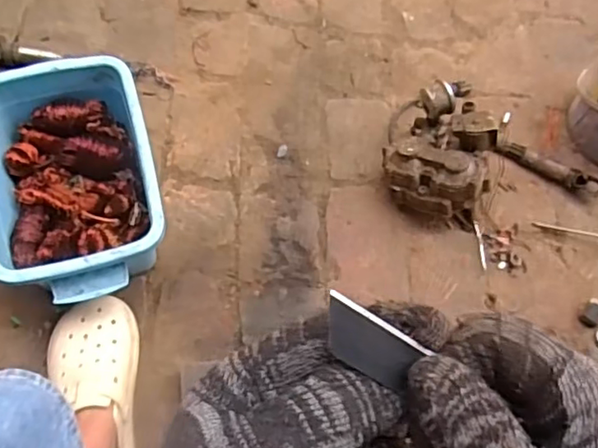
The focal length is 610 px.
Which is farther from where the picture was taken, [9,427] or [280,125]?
[280,125]

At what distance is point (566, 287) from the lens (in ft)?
2.842

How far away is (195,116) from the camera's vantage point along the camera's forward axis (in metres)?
0.910

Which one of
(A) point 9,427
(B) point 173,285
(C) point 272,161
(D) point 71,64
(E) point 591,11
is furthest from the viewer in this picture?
(E) point 591,11

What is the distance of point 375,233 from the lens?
0.862 metres

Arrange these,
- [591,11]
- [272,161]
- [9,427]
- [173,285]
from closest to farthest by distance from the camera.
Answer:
1. [9,427]
2. [173,285]
3. [272,161]
4. [591,11]

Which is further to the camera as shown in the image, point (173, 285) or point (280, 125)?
point (280, 125)

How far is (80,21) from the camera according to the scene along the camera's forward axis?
93.6 cm

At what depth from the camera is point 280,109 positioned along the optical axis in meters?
0.930

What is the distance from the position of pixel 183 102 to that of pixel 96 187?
209 mm

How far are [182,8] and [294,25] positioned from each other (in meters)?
0.185

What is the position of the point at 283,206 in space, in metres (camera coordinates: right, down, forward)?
(-0.023, -0.026, 0.872)

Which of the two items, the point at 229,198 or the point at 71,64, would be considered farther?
the point at 229,198

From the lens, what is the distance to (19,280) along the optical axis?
2.141ft

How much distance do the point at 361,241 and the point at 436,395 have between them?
66.9cm

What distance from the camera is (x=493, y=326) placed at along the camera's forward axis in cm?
20.6

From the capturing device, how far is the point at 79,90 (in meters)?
0.773

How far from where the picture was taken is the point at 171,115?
2.958ft

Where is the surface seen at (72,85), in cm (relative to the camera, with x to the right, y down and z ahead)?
(-28.9, -17.7, 76.2)

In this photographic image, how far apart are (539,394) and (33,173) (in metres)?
0.712

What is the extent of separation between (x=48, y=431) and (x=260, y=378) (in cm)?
36.3

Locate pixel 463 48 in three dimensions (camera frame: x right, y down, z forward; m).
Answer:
(0.271, -0.292, 0.997)

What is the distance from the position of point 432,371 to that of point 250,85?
2.619 feet
